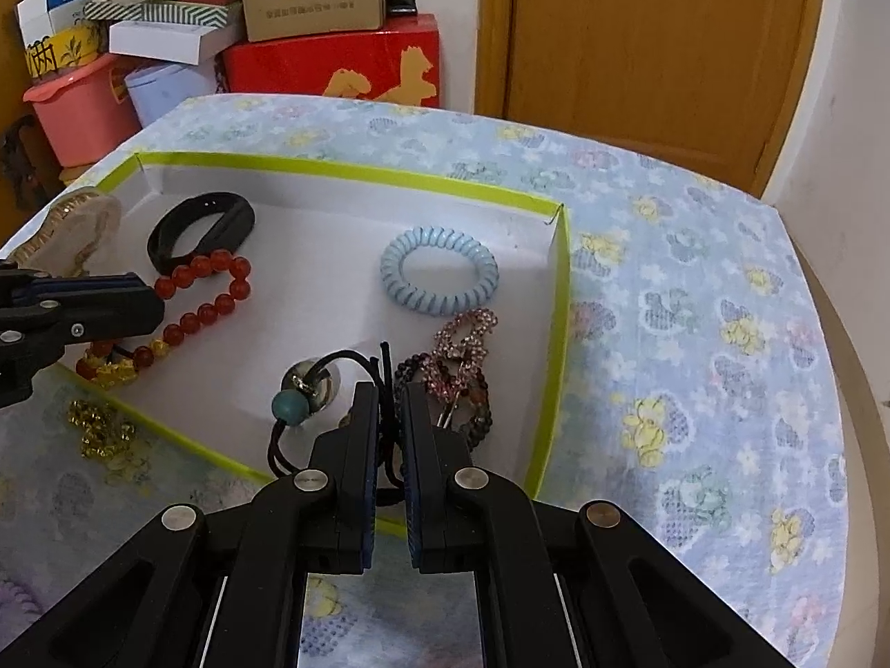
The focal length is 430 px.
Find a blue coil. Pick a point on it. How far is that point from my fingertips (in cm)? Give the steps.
Where the fingertips would meet: pixel (389, 406), depth ≈ 12.9 cm
Blue coil: pixel (424, 301), depth ≈ 18.2 cm
Ahead = object depth − fingertip depth = 18.2 − 12.9 = 5.3 cm
Right of the fingertips ≈ 1.5 cm
Down from the fingertips ≈ -3.1 cm
Distance = √(ahead² + right² + down²) = √(5.3² + 1.5² + (-3.1)²) = 6.3 cm
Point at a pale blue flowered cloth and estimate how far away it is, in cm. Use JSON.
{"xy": [700, 416], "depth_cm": 13.8}
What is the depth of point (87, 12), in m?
0.525
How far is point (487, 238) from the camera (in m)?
0.206
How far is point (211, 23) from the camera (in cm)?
57.6
